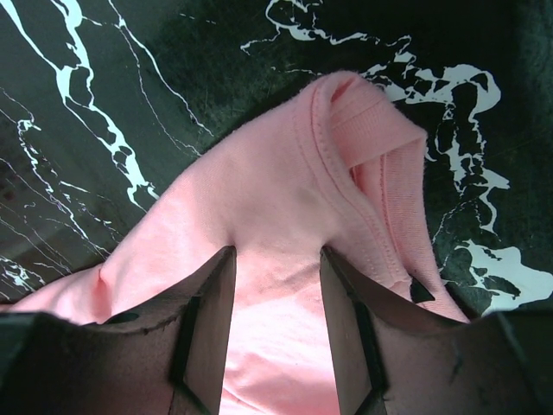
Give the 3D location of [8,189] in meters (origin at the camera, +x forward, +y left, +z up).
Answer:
(0.206, 0.168, 0.013)

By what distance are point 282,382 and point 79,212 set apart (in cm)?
16.4

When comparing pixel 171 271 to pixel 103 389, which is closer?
pixel 103 389

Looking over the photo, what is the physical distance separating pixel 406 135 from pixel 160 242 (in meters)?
0.124

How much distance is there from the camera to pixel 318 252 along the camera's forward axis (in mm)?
141

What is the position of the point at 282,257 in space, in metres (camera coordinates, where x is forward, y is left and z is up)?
(0.149, -0.001, -0.020)

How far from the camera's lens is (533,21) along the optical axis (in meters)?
0.082

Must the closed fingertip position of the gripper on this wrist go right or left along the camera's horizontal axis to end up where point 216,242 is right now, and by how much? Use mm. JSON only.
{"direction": "left", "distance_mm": 27}

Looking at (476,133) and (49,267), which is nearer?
(476,133)

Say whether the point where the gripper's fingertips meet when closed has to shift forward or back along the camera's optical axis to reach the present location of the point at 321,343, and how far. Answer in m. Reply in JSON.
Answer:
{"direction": "forward", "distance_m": 0.032}

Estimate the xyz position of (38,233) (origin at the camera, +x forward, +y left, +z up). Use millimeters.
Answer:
(228, 165, -15)

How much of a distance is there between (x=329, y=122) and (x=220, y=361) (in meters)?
0.088

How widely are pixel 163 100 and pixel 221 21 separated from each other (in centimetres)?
4.0

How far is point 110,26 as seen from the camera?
119 millimetres

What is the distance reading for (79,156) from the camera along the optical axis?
166mm

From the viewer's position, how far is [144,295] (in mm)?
196

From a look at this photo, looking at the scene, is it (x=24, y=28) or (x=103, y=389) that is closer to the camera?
(x=103, y=389)

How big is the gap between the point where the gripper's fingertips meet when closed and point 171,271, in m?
0.063

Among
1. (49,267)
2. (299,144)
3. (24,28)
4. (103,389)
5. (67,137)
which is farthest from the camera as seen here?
(49,267)

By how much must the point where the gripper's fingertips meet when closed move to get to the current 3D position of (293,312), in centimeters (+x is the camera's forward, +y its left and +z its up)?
(2.1, -0.8, -3.2)

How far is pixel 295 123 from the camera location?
10.8cm

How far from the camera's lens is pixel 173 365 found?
66 mm

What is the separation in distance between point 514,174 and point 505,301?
60 millimetres

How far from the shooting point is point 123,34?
0.118 m

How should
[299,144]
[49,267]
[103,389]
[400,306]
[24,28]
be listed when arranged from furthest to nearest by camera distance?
[49,267] > [24,28] > [299,144] > [400,306] > [103,389]

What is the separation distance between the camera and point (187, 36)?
0.367ft

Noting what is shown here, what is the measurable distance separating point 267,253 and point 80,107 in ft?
0.340
